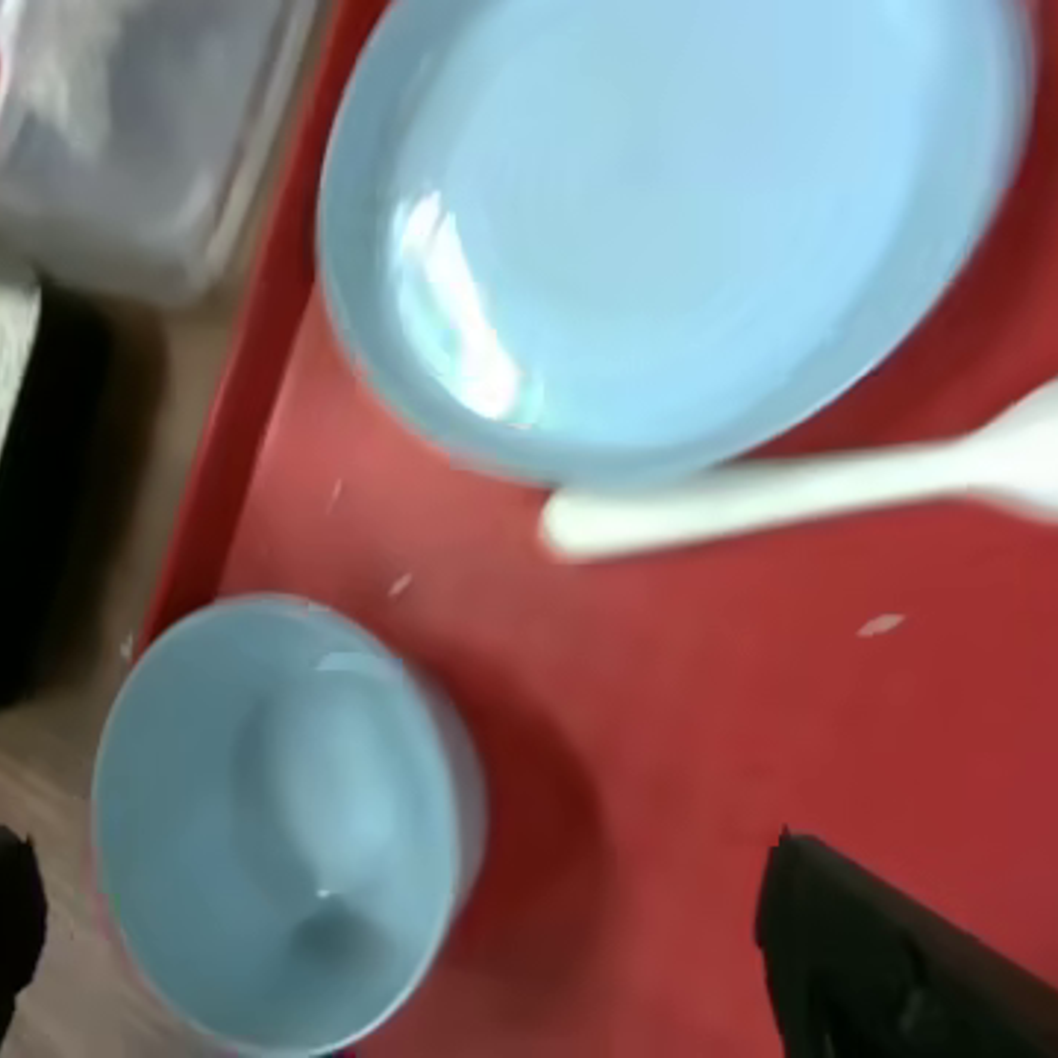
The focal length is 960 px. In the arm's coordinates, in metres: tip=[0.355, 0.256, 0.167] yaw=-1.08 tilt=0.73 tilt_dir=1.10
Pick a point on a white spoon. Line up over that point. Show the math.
White spoon: pixel (933, 468)
Going straight down, the gripper lands at: (698, 751)
Offset right in the picture ~ 0.057 m
Offset up in the picture ~ 0.067 m
Picture right, in the arm's axes = (cos(yaw), sin(yaw)) = (cos(-1.08), sin(-1.08)) = (0.471, -0.882)
Picture up, in the arm's axes = (-sin(yaw), cos(yaw)) = (0.882, 0.471)
Move = offset right * picture right + offset up * picture up = 0.057 * (0.471, -0.882) + 0.067 * (0.882, 0.471) = (0.086, -0.019) m
Target = tip + move = (0.355, 0.256) + (0.086, -0.019) = (0.441, 0.237) m
Distance to move = sqrt(0.086**2 + (-0.019)**2) = 0.088 m
Lined up before the move (within 0.02 m)? 0.088 >= 0.02, so no
